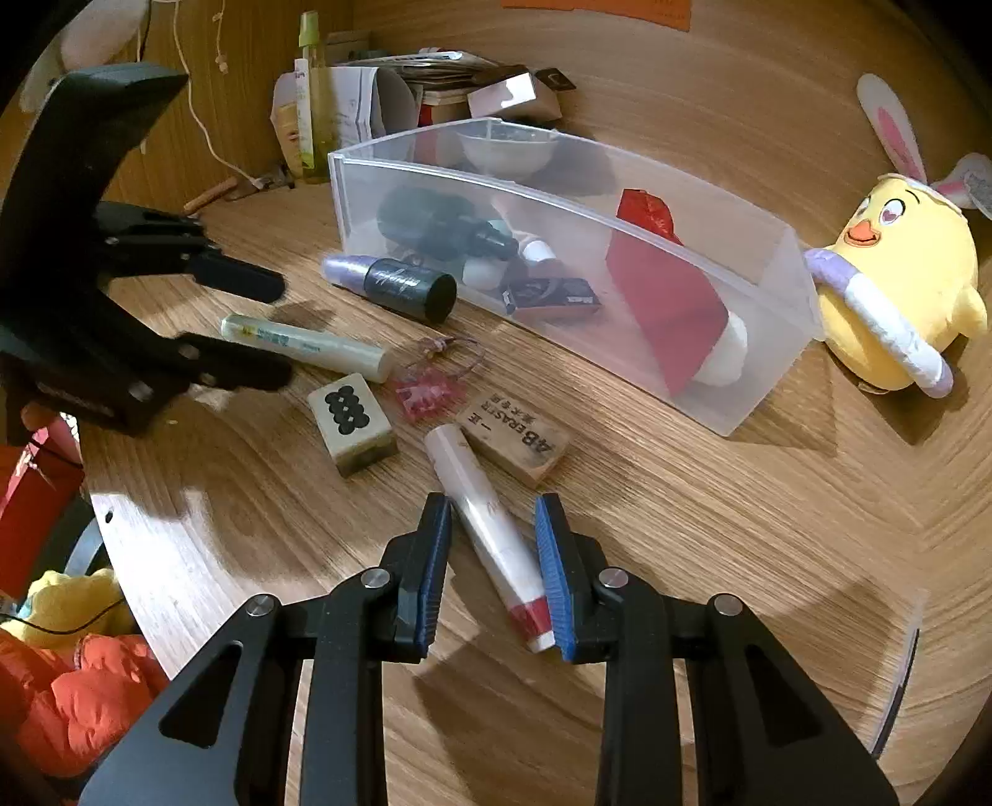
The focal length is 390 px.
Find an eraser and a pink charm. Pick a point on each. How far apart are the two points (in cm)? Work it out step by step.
Eraser: at (515, 438), depth ≈ 14.2 cm
Pink charm: at (428, 391), depth ≈ 16.1 cm
Gap in the image plane ≈ 4.0 cm
Depth gap = 16.1 - 14.2 = 1.9 cm
Distance = √(gap in the image plane² + depth gap²) = √(4.0² + 1.9²) = 4.4 cm
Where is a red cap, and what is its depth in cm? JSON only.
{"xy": [532, 618], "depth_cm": 9.8}
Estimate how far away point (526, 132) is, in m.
0.247
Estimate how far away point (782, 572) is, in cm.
11.6
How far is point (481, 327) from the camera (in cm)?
19.7
